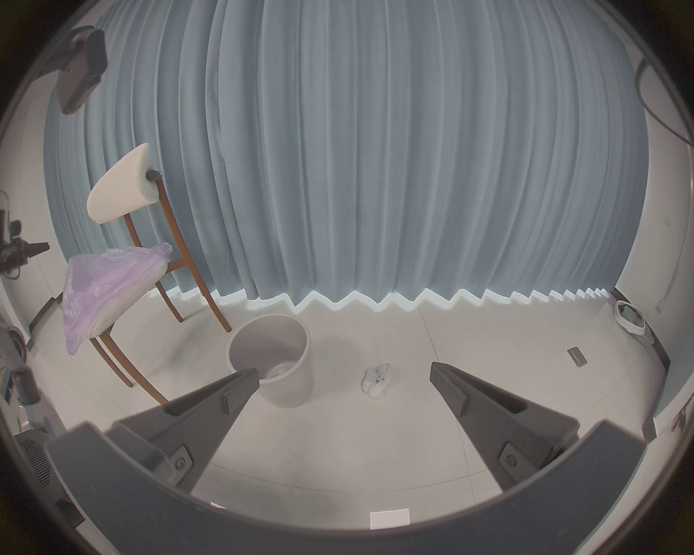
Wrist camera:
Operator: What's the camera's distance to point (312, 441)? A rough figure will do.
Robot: Approximately 43cm.
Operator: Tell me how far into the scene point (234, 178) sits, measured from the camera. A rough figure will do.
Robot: Approximately 59cm.
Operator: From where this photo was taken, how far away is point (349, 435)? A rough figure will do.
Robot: Approximately 45cm.
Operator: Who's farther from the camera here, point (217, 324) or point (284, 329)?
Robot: Point (217, 324).
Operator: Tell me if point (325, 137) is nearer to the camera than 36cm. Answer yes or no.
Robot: No.
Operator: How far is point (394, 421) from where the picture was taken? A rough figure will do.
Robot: Approximately 47cm.
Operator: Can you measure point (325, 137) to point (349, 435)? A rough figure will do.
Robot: Approximately 92cm.
